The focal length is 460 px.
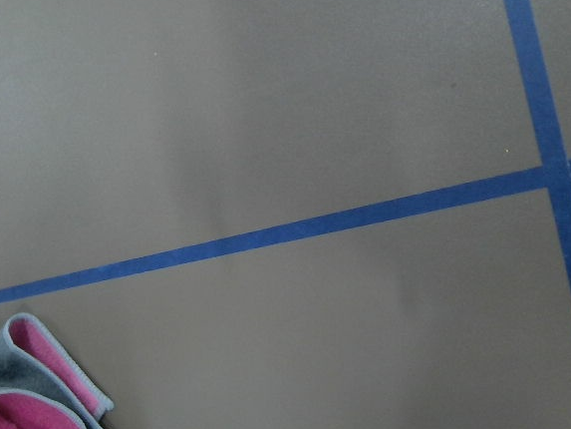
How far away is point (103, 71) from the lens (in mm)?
298

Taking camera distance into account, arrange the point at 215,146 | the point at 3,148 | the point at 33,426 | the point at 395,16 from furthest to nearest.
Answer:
1. the point at 3,148
2. the point at 33,426
3. the point at 215,146
4. the point at 395,16

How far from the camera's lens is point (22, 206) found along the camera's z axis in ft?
1.087

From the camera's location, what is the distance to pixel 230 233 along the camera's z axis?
27.1 centimetres

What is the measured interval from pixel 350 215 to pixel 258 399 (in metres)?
0.122

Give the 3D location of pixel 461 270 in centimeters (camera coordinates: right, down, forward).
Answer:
(8.6, 2.8, 22.6)

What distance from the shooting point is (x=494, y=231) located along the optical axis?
22.0cm

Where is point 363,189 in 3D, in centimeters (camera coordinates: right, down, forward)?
(4.1, -1.3, 24.1)

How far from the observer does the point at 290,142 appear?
0.254 meters

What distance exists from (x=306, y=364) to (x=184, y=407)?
3.53 inches

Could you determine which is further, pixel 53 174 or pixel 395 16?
pixel 53 174

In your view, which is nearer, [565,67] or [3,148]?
[565,67]

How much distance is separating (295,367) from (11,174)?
0.247 m

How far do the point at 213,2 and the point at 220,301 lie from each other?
17.6 centimetres

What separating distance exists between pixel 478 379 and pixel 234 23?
22.9 cm

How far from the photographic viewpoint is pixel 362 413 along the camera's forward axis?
0.248m

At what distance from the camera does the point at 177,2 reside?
27.5 centimetres

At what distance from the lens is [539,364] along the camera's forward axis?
21.6 centimetres

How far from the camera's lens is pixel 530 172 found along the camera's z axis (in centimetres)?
21.3

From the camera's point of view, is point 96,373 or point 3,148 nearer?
point 96,373

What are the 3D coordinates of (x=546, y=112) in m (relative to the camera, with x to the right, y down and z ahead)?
(0.118, -0.046, 0.209)

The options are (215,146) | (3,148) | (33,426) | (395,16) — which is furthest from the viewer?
(3,148)

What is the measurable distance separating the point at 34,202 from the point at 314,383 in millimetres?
232
